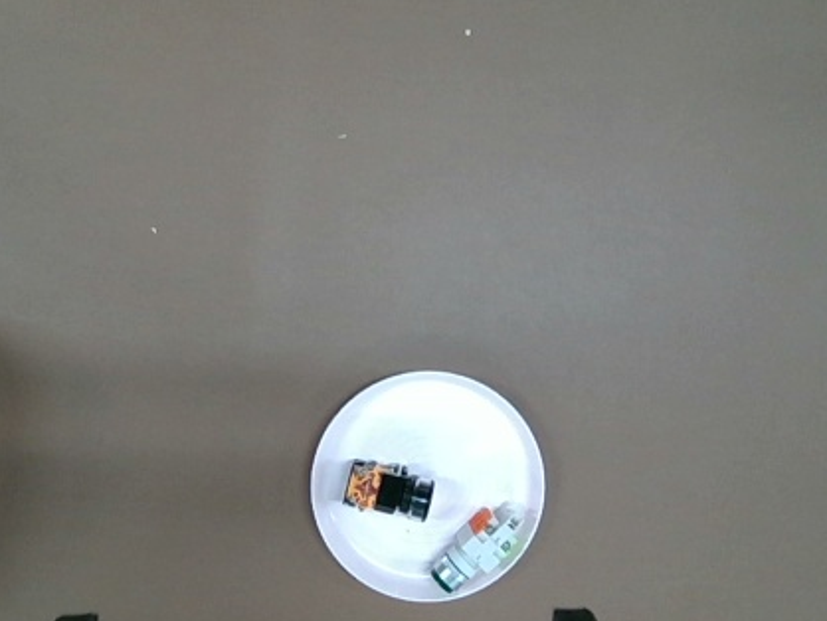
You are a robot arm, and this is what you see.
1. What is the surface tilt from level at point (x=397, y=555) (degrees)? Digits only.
4
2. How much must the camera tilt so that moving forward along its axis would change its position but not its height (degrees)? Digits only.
87
